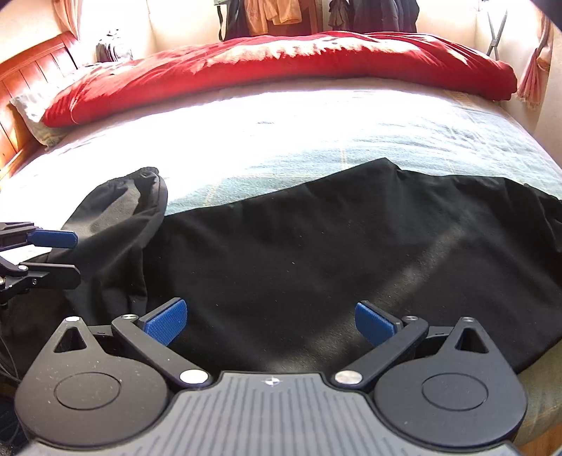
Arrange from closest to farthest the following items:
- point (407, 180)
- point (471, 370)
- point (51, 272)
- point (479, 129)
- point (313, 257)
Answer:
point (471, 370) < point (51, 272) < point (313, 257) < point (407, 180) < point (479, 129)

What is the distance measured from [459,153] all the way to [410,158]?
116mm

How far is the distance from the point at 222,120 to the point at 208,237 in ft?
1.085

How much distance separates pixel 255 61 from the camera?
0.582 meters

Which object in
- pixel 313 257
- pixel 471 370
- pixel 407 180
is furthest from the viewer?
pixel 407 180

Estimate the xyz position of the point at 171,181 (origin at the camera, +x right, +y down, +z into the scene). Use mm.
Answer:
(-148, -87, 353)

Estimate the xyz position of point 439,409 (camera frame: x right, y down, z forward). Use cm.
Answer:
(3.5, 3.5, 3.8)

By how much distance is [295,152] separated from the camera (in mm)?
355

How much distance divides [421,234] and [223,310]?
0.196 m

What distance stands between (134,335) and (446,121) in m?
0.589

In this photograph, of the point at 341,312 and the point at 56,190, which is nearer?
the point at 341,312

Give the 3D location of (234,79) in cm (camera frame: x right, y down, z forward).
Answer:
(-10.5, -44.4, 61.2)

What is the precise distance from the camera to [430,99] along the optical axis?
49.1cm

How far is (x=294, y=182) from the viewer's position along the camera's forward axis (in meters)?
0.307

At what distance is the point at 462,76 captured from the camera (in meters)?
0.510

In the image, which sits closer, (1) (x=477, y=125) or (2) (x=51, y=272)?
(2) (x=51, y=272)

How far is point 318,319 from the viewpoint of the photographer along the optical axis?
193 mm

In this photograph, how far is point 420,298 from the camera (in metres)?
0.187

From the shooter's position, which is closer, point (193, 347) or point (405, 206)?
point (193, 347)

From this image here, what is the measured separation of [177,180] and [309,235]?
21.6 centimetres

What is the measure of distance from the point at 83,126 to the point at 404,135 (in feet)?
3.492

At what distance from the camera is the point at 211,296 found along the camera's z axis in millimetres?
217

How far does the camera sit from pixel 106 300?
0.220m
